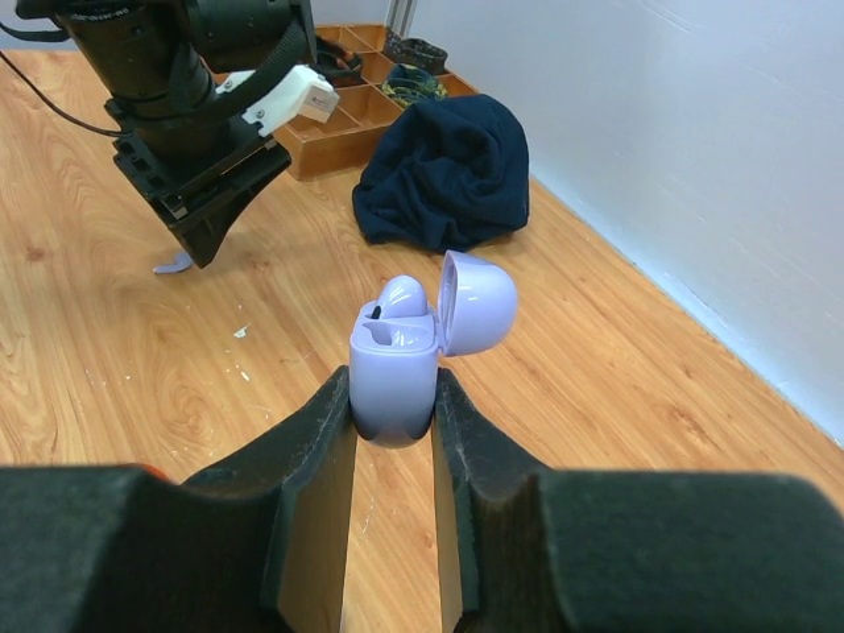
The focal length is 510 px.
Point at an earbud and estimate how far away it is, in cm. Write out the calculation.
Position in the image: (402, 297)
Opposite edges: (378, 298), (424, 294)
Size in pixels = sqrt((424 - 378)^2 + (298 - 294)^2) = 46 px
Physical size: about 1.2 cm
Distance = focal length * physical size / size in pixels = 510 * 1.2 / 46 = 13.3 cm
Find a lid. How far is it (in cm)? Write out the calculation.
Position in the image: (479, 300)
Opposite edges: (469, 353), (484, 259)
Size in pixels = sqrt((484 - 469)^2 + (353 - 259)^2) = 95 px
Physical size: about 2.3 cm
Distance = focal length * physical size / size in pixels = 510 * 2.3 / 95 = 12.3 cm
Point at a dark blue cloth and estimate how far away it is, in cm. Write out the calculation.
Position in the image: (443, 181)
Opposite edges: (361, 176), (527, 171)
Size in pixels = sqrt((527 - 361)^2 + (176 - 171)^2) = 166 px
Physical size: about 18.2 cm
Distance = focal length * physical size / size in pixels = 510 * 18.2 / 166 = 55.9 cm
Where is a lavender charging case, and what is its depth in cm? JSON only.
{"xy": [393, 361], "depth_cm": 10.9}
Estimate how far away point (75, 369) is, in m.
0.350
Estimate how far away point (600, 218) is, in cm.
70.1
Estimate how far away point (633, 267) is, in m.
0.651
